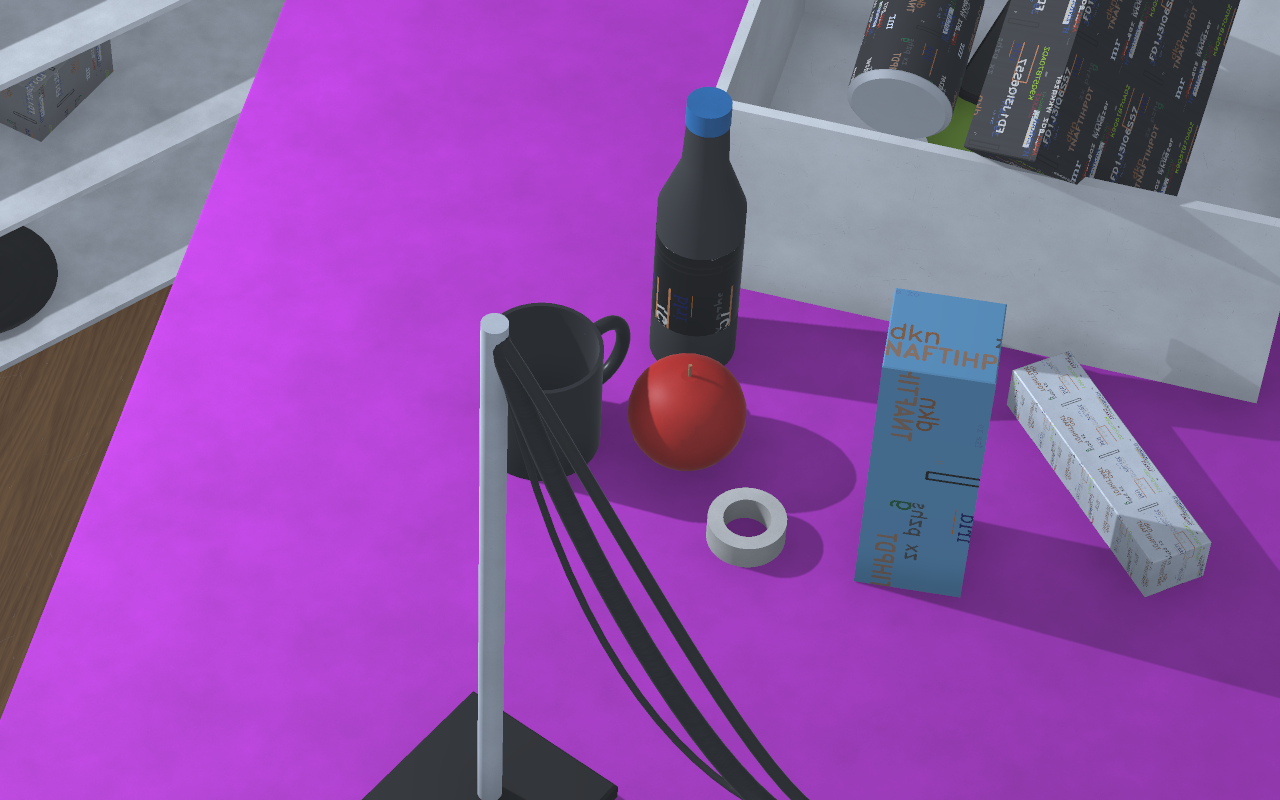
* **depth of the bottle at (x=699, y=239) (metres):** 2.36
* **camera-to-point (x=61, y=148) distance (metres):** 3.50
* **straight-line distance the box at (x=1108, y=474) to the bottle at (x=699, y=239) (metres):** 0.31
* **farther of point (x=11, y=596) and point (x=1228, y=261):** point (x=11, y=596)
